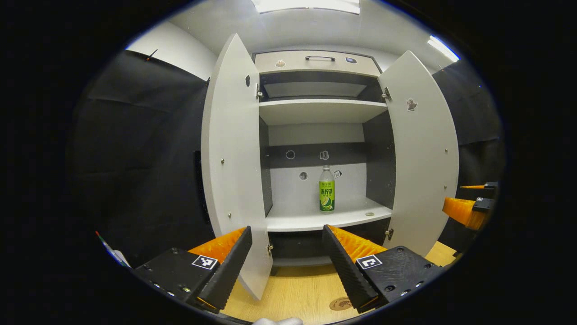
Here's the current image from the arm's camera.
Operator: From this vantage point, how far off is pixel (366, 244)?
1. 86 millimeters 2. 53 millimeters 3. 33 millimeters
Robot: 1.
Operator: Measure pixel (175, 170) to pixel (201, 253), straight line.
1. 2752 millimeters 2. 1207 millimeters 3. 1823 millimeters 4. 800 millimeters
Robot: 4.
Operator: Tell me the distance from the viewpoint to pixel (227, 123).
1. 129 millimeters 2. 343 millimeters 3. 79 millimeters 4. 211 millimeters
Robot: 4.
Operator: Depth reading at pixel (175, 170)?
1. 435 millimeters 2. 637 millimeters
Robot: 2.
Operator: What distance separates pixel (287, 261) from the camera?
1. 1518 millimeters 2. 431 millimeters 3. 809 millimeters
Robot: 2.
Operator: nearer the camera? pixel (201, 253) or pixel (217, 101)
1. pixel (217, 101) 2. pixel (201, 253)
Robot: 2.
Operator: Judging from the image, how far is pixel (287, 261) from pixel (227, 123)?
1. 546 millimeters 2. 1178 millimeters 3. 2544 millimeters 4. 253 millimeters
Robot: 1.
